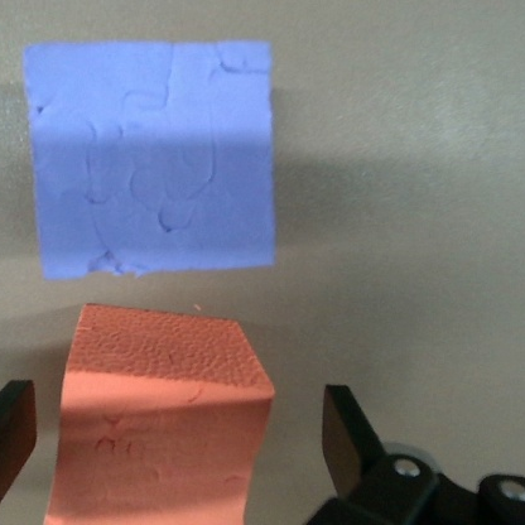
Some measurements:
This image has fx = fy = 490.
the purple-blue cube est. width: 2.4 in
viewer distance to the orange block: 5.3 in
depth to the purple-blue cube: 4.9 in
